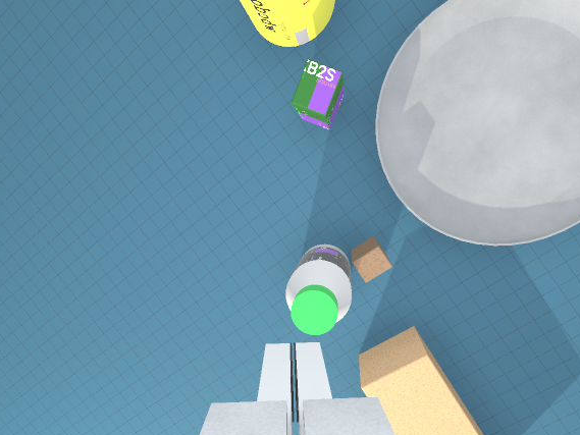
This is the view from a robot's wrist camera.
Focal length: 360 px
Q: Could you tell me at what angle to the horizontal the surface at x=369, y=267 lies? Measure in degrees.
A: around 0 deg
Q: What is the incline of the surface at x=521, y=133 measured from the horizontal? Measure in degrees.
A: around 0 deg
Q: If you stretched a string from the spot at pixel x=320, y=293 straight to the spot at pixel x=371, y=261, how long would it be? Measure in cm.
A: around 7.3 cm
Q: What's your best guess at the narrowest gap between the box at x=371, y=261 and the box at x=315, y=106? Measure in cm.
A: around 10.3 cm
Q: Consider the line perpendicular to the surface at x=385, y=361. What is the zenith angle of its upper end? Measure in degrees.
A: around 90 deg
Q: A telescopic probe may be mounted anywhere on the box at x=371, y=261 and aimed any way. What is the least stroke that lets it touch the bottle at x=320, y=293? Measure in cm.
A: around 0.7 cm
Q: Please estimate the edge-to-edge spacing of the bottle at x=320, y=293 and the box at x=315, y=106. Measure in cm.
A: around 10.3 cm
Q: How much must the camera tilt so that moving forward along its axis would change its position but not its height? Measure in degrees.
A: around 80 deg
